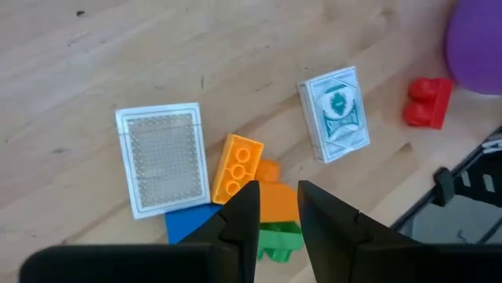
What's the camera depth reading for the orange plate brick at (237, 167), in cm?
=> About 23.5 cm
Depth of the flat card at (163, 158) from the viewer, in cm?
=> About 21.1 cm
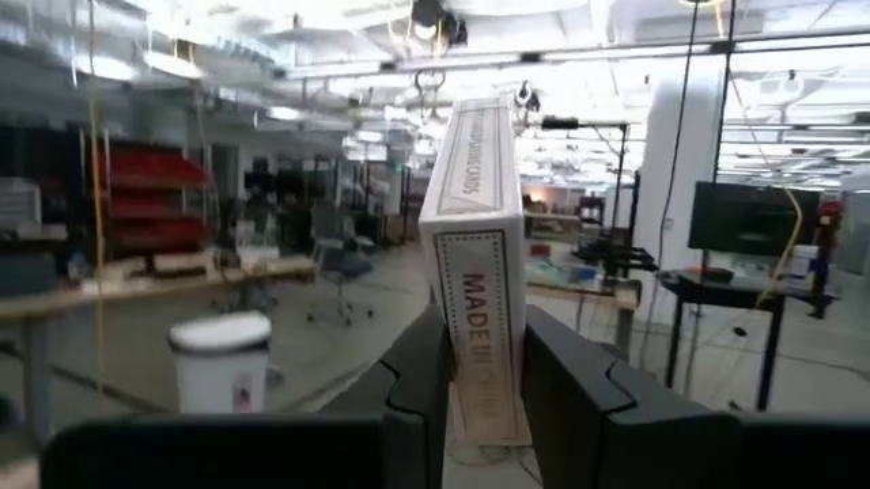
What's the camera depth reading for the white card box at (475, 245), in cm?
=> About 7.7 cm
